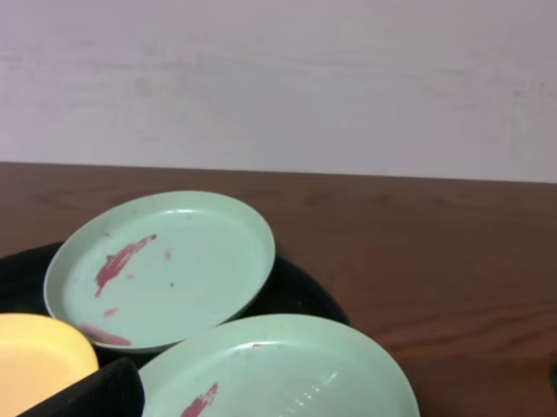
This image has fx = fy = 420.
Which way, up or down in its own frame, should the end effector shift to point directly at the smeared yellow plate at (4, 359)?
down
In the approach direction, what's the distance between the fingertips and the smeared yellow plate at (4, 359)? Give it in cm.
15.0
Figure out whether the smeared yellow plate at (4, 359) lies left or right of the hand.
left
